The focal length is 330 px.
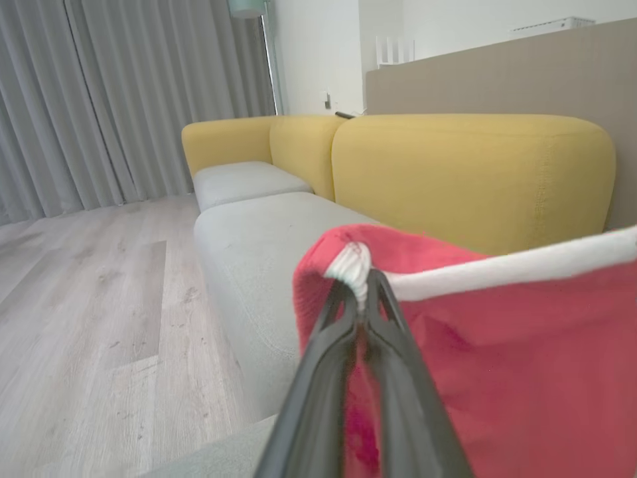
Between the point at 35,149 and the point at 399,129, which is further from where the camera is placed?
the point at 35,149

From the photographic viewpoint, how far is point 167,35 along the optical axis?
3028mm

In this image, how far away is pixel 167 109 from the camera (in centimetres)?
320.1

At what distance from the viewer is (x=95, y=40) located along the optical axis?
2.863 m

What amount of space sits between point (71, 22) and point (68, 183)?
1.298m

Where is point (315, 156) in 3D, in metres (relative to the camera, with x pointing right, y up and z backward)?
(-0.012, 0.446, -1.790)

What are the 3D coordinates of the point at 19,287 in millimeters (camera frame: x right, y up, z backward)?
(-1499, -247, -1742)

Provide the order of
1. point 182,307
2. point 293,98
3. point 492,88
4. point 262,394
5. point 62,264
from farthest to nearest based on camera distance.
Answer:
point 293,98 > point 62,264 > point 182,307 > point 492,88 > point 262,394

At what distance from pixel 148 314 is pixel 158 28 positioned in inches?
108.40

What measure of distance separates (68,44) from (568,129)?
3.592m

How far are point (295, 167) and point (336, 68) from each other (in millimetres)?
657

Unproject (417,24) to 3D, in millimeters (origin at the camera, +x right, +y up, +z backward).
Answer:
(517, 1134, -1680)

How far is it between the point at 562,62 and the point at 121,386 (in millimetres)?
1573

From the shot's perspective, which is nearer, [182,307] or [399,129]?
[399,129]

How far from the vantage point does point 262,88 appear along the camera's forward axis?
3442 millimetres

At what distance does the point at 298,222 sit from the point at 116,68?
2.854m

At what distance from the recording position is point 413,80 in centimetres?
141.2

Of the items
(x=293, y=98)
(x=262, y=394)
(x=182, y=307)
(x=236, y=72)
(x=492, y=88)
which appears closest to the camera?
(x=262, y=394)

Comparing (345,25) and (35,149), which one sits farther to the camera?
(35,149)

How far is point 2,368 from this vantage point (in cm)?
114.9

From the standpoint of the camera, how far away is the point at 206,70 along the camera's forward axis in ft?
10.543

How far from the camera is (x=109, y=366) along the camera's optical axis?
3.620ft

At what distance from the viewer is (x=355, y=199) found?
1.463 meters
